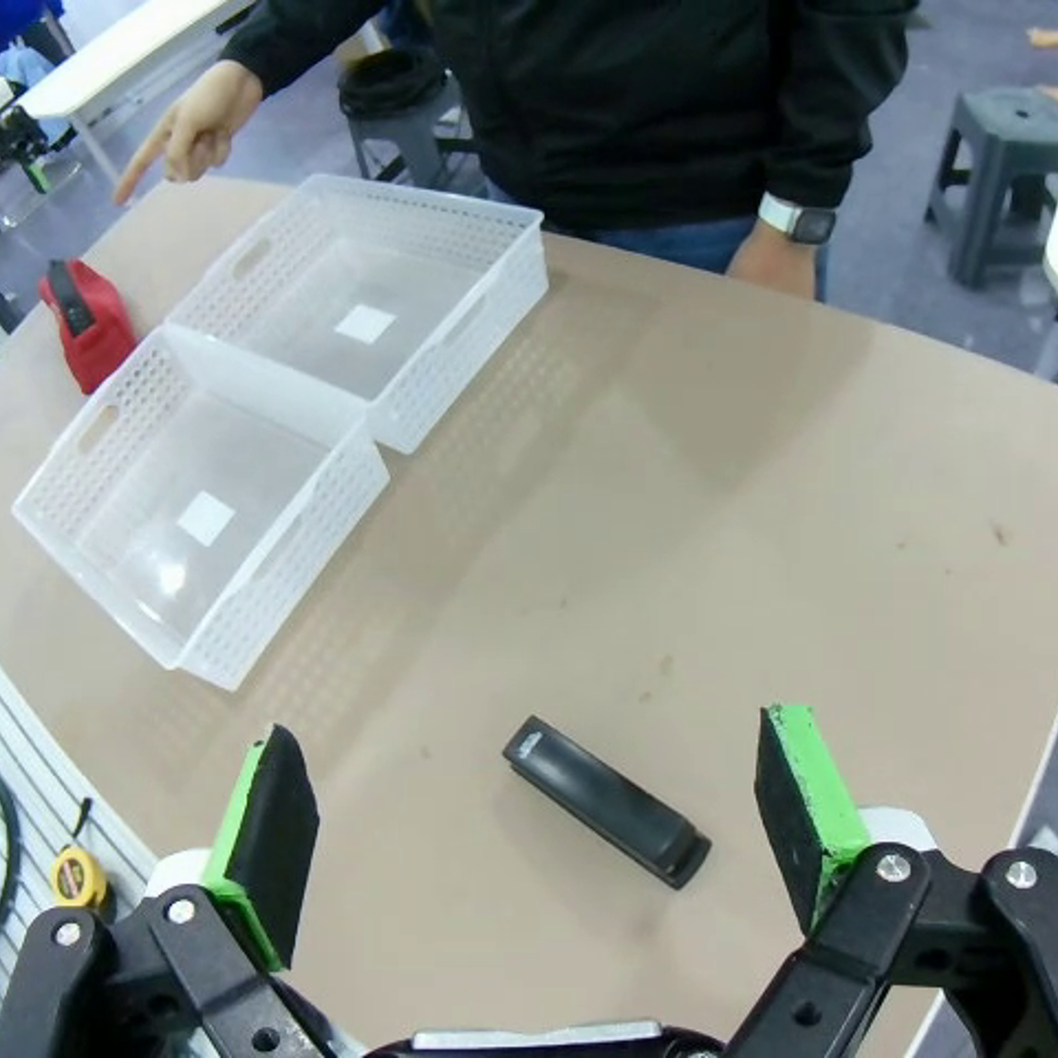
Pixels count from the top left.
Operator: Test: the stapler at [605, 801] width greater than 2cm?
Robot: Yes
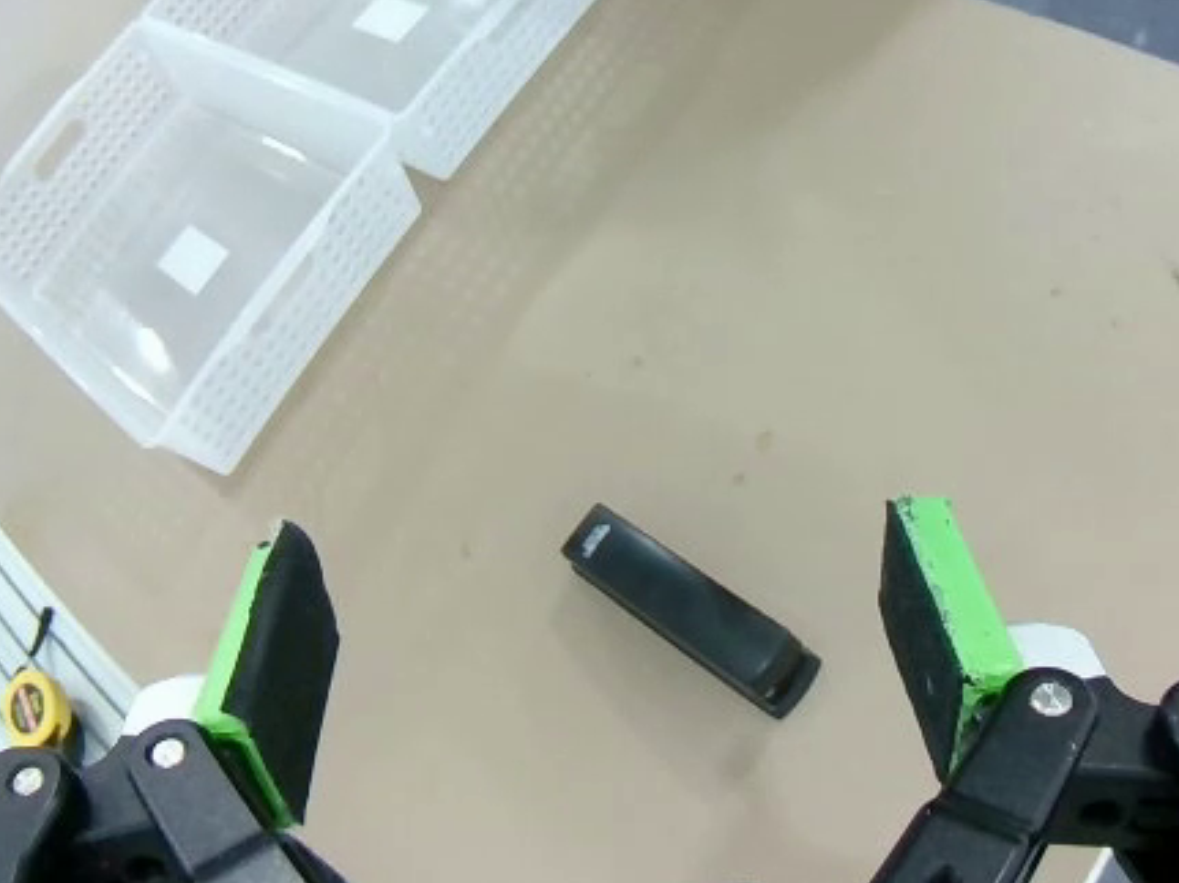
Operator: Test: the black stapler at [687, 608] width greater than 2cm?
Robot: Yes
